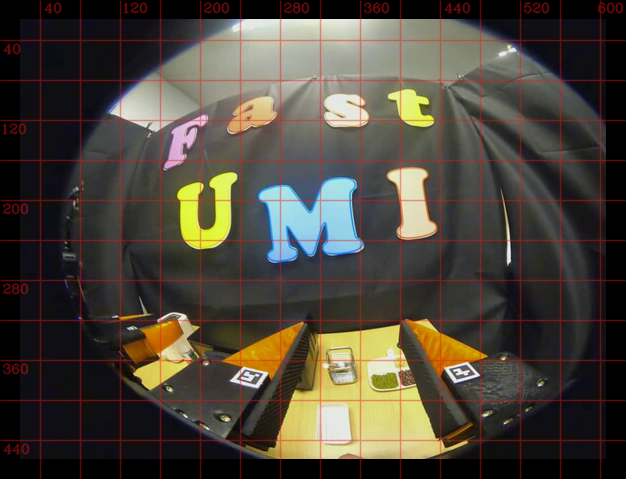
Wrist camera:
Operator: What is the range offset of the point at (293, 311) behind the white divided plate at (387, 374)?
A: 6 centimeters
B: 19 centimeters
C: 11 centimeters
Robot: B
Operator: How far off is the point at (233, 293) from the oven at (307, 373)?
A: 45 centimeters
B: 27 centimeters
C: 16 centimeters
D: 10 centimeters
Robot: A
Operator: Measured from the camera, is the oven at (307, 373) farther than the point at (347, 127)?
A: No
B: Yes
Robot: A
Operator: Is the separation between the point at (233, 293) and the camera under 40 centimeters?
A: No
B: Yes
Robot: A
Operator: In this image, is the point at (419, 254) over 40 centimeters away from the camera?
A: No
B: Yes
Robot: B
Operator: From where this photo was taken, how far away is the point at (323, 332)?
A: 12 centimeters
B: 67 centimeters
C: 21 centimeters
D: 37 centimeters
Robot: B
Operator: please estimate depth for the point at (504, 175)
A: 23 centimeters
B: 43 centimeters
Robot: B
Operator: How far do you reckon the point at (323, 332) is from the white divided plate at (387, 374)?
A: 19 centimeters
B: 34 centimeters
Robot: B
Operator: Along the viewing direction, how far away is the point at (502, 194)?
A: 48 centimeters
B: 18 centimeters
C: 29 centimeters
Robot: A
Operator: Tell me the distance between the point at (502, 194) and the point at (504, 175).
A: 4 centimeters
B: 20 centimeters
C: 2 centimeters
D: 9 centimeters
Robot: D
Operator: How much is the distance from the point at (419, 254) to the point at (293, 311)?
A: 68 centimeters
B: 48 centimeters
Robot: B
